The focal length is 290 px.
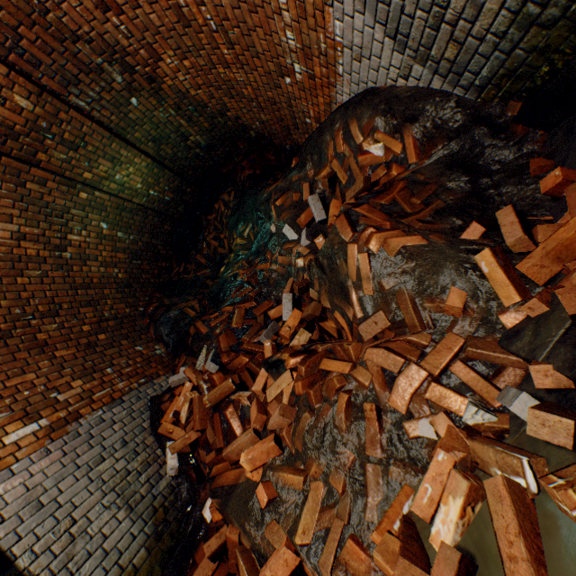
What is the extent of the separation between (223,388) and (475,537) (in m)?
2.06

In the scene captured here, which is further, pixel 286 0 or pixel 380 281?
pixel 286 0

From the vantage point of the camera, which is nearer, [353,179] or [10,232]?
[353,179]

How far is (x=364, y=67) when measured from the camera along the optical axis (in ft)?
8.50

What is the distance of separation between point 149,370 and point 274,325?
2411 millimetres

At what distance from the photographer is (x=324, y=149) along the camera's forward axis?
10.7ft

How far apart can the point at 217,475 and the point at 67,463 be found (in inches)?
62.1

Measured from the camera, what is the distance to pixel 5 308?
3.32m

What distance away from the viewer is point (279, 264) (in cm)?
381

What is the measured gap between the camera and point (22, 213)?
3605 millimetres

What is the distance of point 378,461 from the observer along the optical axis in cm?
165

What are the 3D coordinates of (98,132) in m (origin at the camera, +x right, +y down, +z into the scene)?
(-2.53, -2.08, 3.85)

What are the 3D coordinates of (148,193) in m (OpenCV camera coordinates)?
(-2.56, -1.72, 5.27)

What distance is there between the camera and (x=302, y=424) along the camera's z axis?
1957 mm

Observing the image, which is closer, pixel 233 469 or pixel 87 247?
pixel 233 469

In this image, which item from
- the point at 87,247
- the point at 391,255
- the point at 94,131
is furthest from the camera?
the point at 87,247

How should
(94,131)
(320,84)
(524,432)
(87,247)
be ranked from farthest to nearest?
(87,247) → (94,131) → (320,84) → (524,432)

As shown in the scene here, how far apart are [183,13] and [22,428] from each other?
4379mm

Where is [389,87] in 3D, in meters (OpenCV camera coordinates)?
(0.91, -1.80, 2.59)

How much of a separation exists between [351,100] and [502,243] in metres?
2.14

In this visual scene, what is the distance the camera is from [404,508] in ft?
4.88

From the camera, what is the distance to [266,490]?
189 cm

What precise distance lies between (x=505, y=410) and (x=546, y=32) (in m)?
1.96
